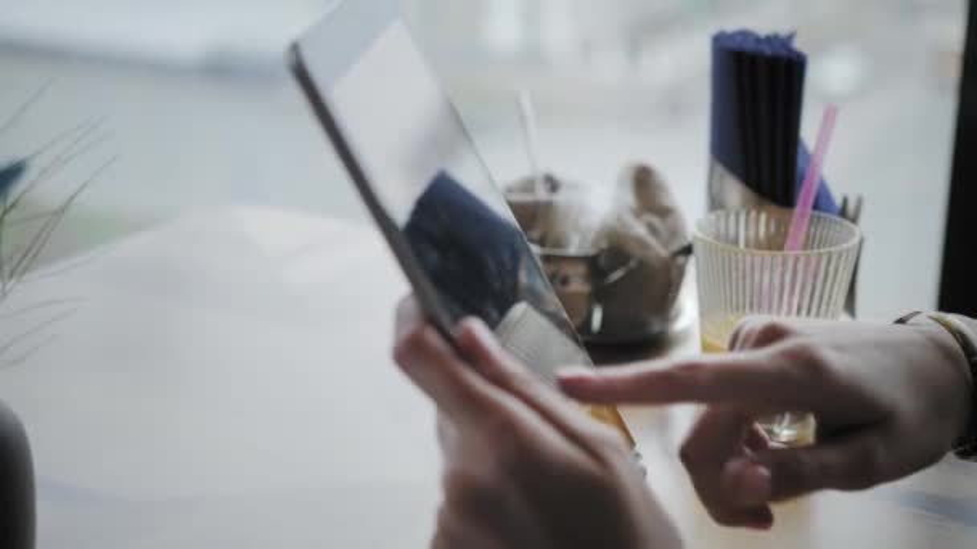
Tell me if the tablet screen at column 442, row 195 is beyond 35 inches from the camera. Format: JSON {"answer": false}
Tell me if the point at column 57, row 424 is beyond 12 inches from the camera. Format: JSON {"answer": true}
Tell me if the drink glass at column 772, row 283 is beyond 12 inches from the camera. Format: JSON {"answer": true}
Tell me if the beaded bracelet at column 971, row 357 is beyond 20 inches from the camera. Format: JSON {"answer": true}
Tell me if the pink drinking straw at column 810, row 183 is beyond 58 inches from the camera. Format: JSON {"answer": false}
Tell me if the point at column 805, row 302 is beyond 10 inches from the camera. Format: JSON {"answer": true}
